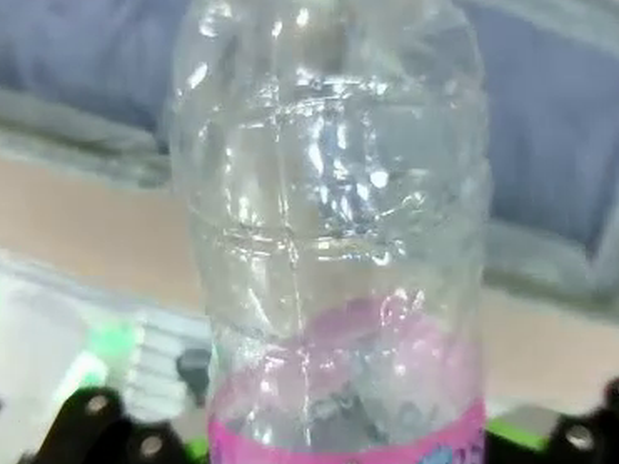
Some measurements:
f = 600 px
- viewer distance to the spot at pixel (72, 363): 65.3 cm.
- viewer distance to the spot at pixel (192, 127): 10.1 cm.
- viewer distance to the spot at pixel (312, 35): 9.5 cm.
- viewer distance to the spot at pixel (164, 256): 50.8 cm.
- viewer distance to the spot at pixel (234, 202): 9.9 cm.
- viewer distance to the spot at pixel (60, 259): 51.4 cm.
